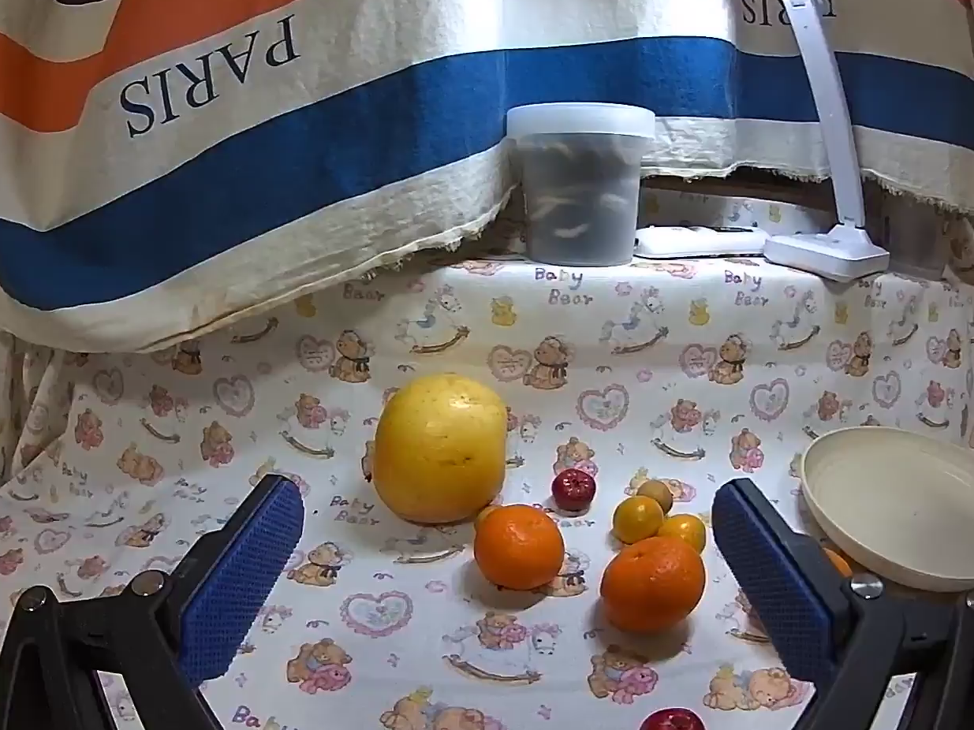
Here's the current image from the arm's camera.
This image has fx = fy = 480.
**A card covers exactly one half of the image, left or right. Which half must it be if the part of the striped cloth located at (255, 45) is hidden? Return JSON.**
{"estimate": "left"}

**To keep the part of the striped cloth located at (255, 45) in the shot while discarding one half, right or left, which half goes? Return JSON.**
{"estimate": "right"}

